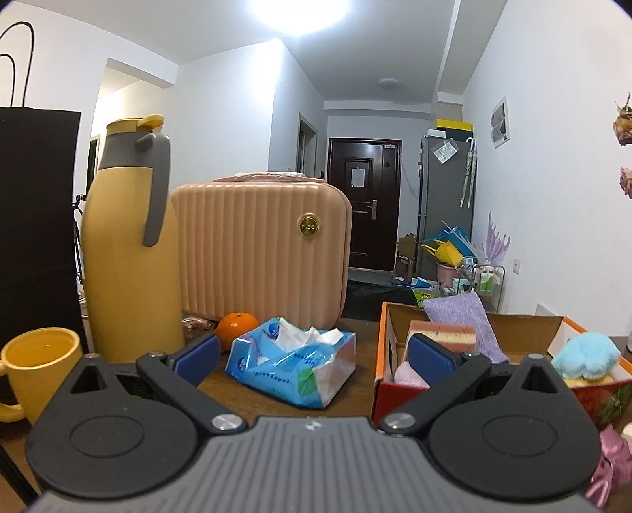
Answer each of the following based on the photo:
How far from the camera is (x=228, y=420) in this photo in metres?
0.06

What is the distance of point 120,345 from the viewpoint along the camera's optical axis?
11.45 inches

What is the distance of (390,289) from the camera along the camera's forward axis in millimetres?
1184

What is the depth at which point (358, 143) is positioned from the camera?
4.41 m

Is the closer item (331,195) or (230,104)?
(331,195)

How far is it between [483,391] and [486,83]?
2883 mm

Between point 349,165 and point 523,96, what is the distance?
3.37 m

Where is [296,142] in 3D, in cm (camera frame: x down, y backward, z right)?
(-141.7, -326.0, -21.1)

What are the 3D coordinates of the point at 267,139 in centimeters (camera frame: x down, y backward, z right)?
(-115.5, -255.1, -44.1)

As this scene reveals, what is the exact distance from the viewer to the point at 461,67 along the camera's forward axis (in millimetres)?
2252

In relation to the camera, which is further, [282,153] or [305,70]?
[305,70]

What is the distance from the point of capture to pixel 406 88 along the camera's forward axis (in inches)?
132.50

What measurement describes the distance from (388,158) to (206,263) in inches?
173.66

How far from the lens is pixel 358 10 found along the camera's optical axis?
1818 mm

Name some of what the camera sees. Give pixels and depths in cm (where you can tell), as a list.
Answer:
- blue tissue pack (291, 361): 29.8 cm
- peach case (263, 249): 42.2 cm
- table (360, 332)

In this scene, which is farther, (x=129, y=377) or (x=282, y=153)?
(x=282, y=153)

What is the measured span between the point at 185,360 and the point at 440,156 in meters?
3.03

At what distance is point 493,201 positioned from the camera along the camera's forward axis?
6.627 ft
